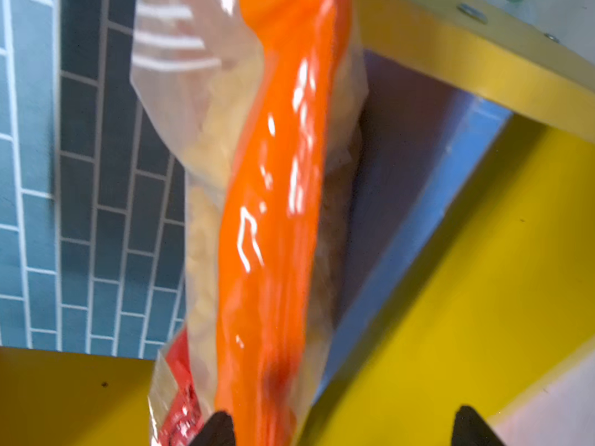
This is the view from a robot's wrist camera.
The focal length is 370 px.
<question>Say the depth of the surface at (56,332). No need to be exact.</question>
<answer>approximately 636 mm</answer>
<question>Say the depth of the surface at (72,379). No need to be exact.</question>
<answer>approximately 478 mm</answer>
<question>Say the depth of the surface at (85,193). No need to be exact.</question>
<answer>approximately 501 mm</answer>
<question>Say the depth of the surface at (38,189). No need to be exact.</question>
<answer>approximately 493 mm</answer>
<question>Say the depth of the surface at (95,342). No need to be exact.</question>
<answer>approximately 658 mm</answer>
<question>Say the depth of the surface at (480,371). No need to be exact.</question>
<answer>approximately 241 mm</answer>
